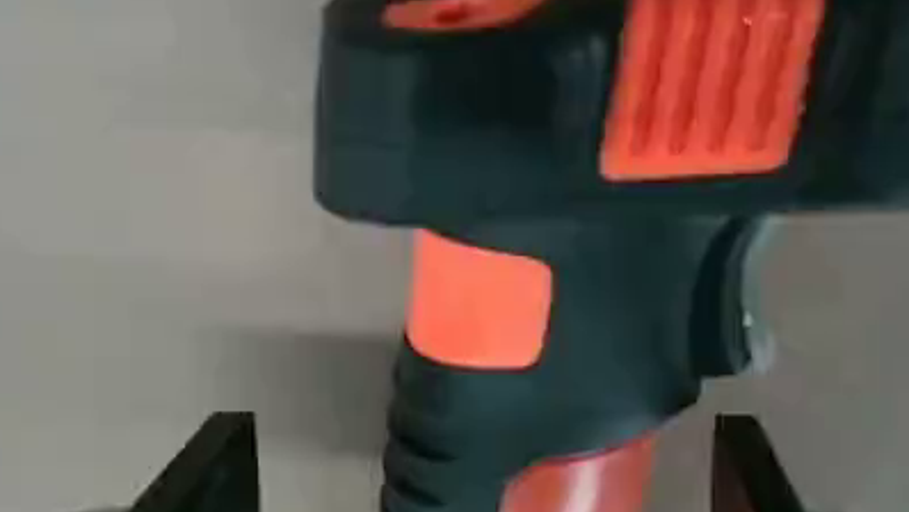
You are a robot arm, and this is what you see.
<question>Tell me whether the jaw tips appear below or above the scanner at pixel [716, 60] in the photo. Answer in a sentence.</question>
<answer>The jaw tips appear below the scanner at pixel [716, 60] in the photo.</answer>
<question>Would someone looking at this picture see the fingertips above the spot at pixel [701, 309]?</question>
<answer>No.</answer>
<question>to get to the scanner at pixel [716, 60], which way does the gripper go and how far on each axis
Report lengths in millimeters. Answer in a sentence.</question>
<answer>Getting the fingertips onto the scanner at pixel [716, 60] requires moving 28 millimetres to the right, 67 millimetres up and 52 millimetres back.</answer>
